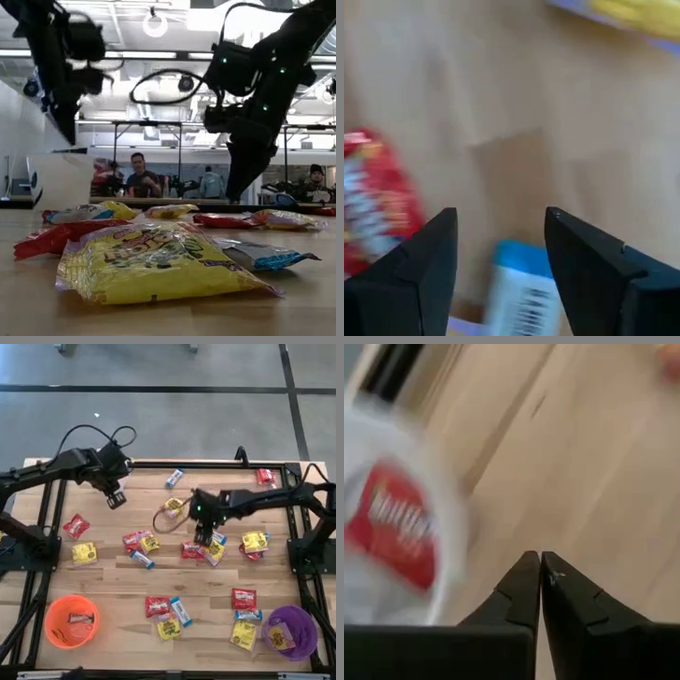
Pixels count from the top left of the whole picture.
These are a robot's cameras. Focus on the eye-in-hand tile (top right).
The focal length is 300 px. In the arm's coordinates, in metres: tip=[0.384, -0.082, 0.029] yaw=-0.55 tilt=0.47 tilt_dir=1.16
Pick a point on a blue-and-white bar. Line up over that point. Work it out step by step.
Blue-and-white bar: pixel (522, 294)
Where the gripper would land: (504, 214)
Error right in the picture ≈ 0.008 m
Error up in the picture ≈ -0.034 m
Picture right, in the arm's axes = (cos(yaw), sin(yaw)) = (cos(-0.55), sin(-0.55)) = (0.853, -0.523)
Picture up, in the arm's axes = (-sin(yaw), cos(yaw)) = (0.523, 0.853)
Move = error right · picture right + error up · picture up = 0.008 · (0.853, -0.523) + (-0.034) · (0.523, 0.853) = (-0.011, -0.033) m
Goal = tip + move = (0.384, -0.082) + (-0.011, -0.033) = (0.373, -0.115) m
Length of the move = √((-0.011)² + (-0.033)²) = 0.035 m
Lined up already (within 0.02 m)? 0.035 ≥ 0.02, so no
